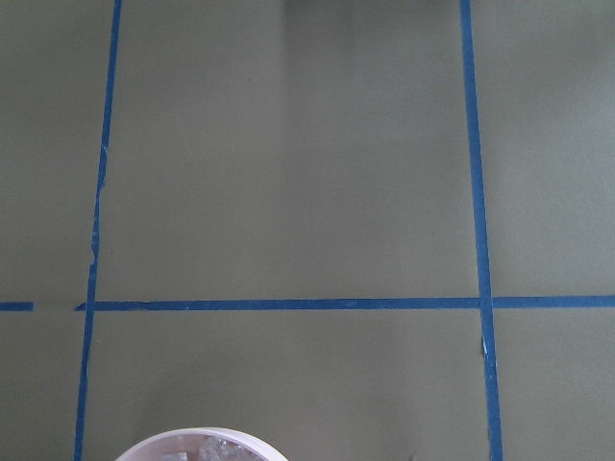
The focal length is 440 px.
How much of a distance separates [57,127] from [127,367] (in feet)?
0.977

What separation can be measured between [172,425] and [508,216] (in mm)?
381

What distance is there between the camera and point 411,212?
0.429 m

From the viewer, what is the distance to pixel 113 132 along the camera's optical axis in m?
0.514

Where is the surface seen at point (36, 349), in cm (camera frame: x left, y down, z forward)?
(29.8, 13.1, 48.5)

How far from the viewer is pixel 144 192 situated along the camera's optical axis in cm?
49.2

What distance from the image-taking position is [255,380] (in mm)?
430

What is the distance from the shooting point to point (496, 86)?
0.433 metres

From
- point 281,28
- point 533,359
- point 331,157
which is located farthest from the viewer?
point 281,28

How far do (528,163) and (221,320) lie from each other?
0.332 m

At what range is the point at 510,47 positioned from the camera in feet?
1.436

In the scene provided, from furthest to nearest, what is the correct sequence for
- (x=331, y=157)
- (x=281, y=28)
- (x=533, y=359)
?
(x=281, y=28) → (x=331, y=157) → (x=533, y=359)

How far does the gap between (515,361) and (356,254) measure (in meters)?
0.168

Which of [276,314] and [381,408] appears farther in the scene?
[276,314]

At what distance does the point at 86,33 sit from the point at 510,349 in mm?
591

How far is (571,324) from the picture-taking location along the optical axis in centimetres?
38.4

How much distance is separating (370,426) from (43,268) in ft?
1.288

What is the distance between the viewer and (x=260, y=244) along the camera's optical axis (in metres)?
0.454

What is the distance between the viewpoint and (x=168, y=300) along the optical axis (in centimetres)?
46.4

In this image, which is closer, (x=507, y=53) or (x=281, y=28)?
(x=507, y=53)

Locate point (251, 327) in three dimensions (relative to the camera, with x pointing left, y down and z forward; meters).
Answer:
(0.057, 0.098, 0.441)

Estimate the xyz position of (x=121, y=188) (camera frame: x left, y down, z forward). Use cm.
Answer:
(21.0, -4.5, 49.9)
